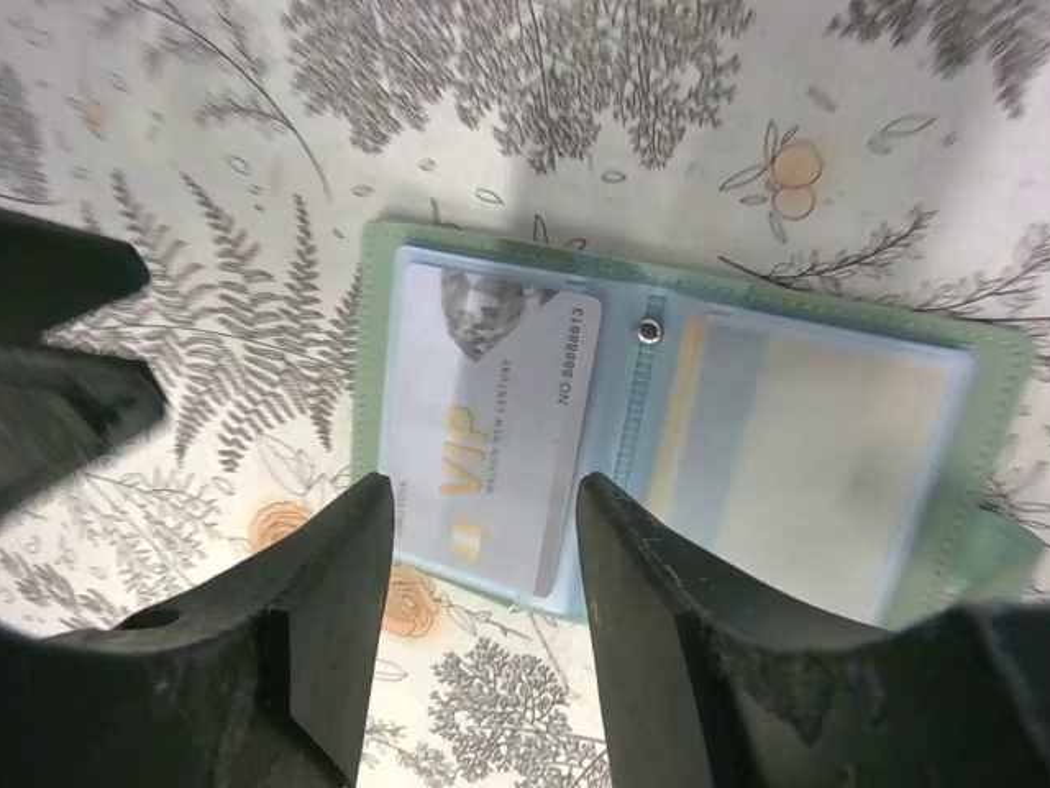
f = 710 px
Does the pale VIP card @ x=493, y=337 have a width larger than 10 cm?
no
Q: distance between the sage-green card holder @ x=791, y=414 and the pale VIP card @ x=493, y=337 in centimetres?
roughly 8 cm
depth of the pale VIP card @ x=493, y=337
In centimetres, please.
18 cm, roughly.
